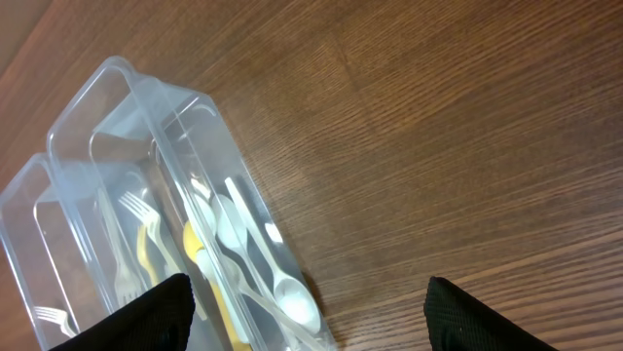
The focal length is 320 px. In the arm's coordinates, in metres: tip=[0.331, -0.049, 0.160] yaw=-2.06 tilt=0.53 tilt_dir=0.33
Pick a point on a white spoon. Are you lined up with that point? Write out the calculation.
White spoon: pixel (293, 296)
Spot straight below the gripper: (394, 203)
Error right in the image ≈ -0.087 m
Error up in the image ≈ -0.092 m
Image right, in the arm's axes = (cos(yaw), sin(yaw)) = (cos(-2.06), sin(-2.06)) = (-0.470, -0.883)
Image up, in the arm's axes = (-sin(yaw), cos(yaw)) = (0.883, -0.470)
Move = error right × image right + error up × image up = -0.087 × (-0.470, -0.883) + (-0.092) × (0.883, -0.470) = (-0.040, 0.120) m
Goal = tip + move = (0.331, -0.049) + (-0.040, 0.120) = (0.291, 0.071) m
Length of the move = √((-0.040)² + 0.120²) = 0.126 m
Lined up (within 0.02 m)? 0.126 ≥ 0.02, so no
